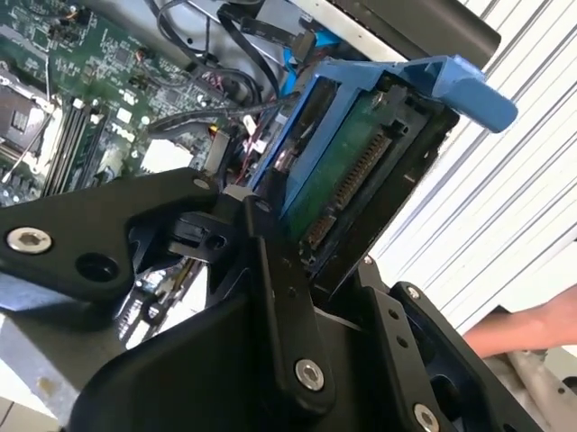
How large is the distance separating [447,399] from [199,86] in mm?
339

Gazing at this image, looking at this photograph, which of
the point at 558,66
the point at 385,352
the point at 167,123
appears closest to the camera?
the point at 385,352

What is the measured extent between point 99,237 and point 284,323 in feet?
0.14

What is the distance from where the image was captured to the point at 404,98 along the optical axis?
0.10 m

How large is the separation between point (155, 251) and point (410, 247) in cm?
38.0

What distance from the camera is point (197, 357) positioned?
2.64 inches

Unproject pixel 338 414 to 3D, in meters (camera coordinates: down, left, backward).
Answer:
(0.040, -0.010, -0.070)

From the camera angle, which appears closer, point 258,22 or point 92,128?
point 258,22

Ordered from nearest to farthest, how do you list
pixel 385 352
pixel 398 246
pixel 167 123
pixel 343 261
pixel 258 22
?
pixel 385 352 < pixel 343 261 < pixel 258 22 < pixel 167 123 < pixel 398 246

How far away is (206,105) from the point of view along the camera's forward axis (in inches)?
14.27

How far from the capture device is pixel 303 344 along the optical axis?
73 millimetres

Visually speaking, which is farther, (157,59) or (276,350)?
(157,59)

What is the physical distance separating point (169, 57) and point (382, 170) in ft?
1.07

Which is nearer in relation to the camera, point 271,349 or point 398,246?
point 271,349

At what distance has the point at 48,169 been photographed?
1.331ft

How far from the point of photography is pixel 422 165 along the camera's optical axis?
0.10 metres

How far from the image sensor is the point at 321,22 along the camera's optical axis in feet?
0.64

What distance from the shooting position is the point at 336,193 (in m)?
0.11

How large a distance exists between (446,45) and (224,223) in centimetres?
16.6

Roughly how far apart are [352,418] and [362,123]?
8.1 cm

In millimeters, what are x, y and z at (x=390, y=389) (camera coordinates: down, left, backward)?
(37, -22, -75)

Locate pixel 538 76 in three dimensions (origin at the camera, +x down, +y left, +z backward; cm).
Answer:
(-13.2, -24.1, -33.8)

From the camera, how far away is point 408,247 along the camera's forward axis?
1.416ft
